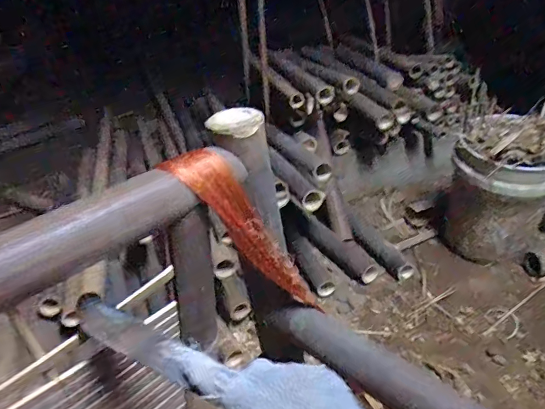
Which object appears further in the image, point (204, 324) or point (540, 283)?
point (540, 283)

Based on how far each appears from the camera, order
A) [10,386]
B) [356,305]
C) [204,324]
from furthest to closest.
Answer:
1. [356,305]
2. [204,324]
3. [10,386]

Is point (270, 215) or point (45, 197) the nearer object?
point (270, 215)

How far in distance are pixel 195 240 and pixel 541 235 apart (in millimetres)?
1282

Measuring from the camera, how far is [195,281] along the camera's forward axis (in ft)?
1.72

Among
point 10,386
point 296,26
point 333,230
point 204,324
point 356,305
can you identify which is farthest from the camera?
point 296,26

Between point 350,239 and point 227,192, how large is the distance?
1012 mm

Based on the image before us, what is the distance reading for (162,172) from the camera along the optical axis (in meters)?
0.47

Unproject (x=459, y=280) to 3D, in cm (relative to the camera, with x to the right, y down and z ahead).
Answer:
(59.5, 24.1, 135.2)

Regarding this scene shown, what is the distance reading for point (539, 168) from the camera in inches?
42.68

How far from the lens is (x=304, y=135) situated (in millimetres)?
1483

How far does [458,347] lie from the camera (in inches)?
42.12

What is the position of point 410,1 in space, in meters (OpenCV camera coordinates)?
(0.546, -0.805, 1.691)

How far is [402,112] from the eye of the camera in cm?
152.0

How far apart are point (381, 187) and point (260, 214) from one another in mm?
1261

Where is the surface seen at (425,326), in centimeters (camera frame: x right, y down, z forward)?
(41.4, 33.0, 115.0)

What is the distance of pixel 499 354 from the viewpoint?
103.3cm

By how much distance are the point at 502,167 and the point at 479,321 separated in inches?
16.23

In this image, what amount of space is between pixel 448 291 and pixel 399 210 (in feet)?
1.22

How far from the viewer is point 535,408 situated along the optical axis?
35.47 inches

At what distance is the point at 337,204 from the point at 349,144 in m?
0.31

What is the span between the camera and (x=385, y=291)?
126.0 centimetres

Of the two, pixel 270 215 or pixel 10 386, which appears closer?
pixel 10 386
